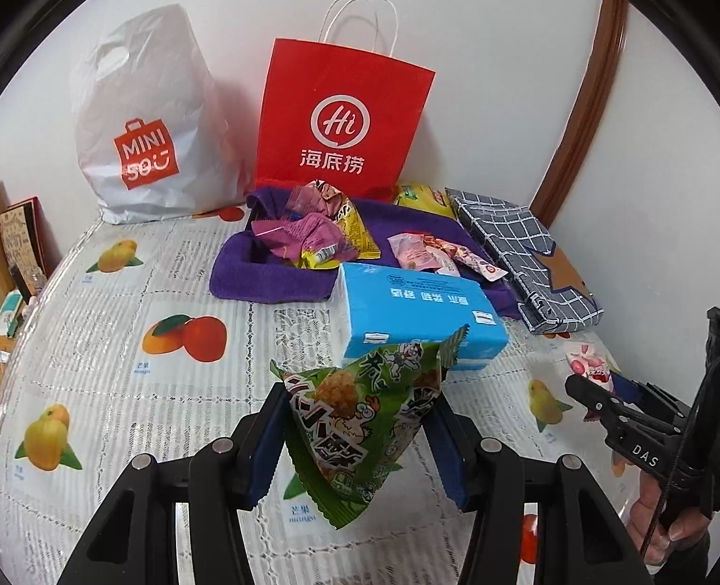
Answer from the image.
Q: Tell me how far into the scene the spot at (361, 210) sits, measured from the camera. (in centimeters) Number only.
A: 44.7
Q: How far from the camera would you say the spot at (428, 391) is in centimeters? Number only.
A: 9.2
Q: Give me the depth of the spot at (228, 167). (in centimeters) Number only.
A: 36.6
